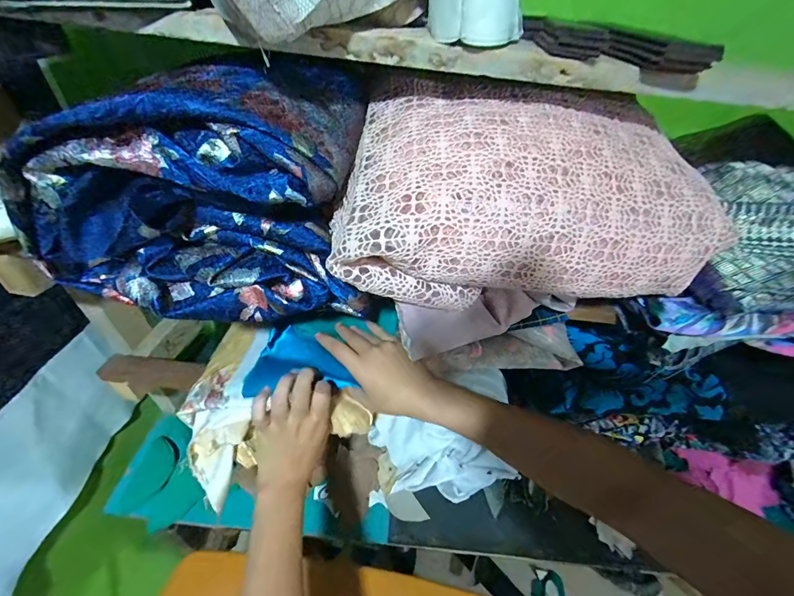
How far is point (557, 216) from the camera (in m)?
0.227
